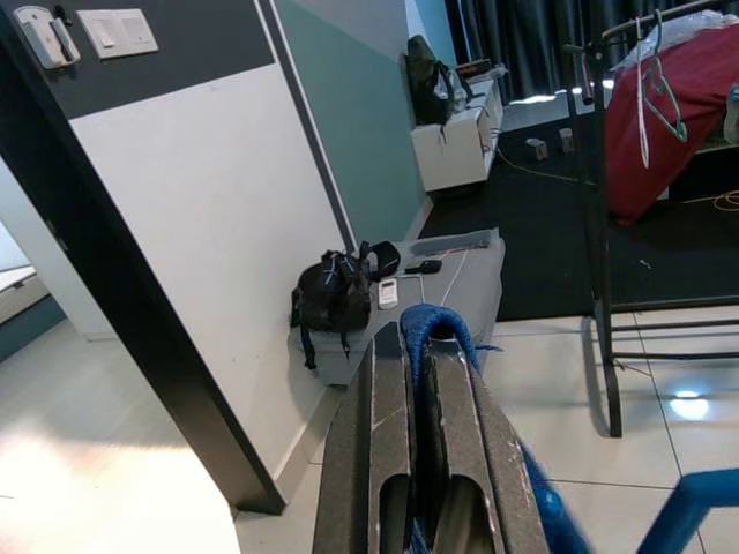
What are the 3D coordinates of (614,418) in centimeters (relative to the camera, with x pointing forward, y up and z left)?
(105.6, -32.2, -55.6)

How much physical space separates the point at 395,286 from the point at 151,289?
587 millimetres

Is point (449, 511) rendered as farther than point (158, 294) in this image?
No

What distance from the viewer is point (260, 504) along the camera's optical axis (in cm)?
114.0

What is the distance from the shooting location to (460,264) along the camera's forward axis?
125.6cm

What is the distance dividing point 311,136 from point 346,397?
4.863 ft

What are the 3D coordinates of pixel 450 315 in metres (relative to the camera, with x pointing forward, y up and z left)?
(0.093, -0.008, -0.016)

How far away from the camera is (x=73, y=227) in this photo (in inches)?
33.72

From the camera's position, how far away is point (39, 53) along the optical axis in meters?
0.77

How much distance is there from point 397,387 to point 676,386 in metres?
1.31

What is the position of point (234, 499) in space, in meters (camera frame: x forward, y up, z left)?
(1.162, -0.554, 0.336)

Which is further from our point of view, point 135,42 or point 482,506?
point 135,42

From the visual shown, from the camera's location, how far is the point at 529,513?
0.213 ft

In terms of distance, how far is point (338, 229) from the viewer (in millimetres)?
1566

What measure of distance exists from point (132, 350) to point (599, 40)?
1102mm

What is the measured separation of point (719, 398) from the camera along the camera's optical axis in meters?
1.08

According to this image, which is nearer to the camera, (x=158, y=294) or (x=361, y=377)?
(x=361, y=377)

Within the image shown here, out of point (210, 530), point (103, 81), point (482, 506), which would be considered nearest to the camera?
point (482, 506)

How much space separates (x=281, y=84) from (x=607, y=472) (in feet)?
4.29

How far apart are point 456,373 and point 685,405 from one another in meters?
1.27

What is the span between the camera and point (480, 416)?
7.4 cm

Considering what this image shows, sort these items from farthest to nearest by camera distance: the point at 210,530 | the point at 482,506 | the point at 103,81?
the point at 210,530, the point at 103,81, the point at 482,506

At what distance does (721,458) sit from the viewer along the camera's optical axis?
96.2 cm
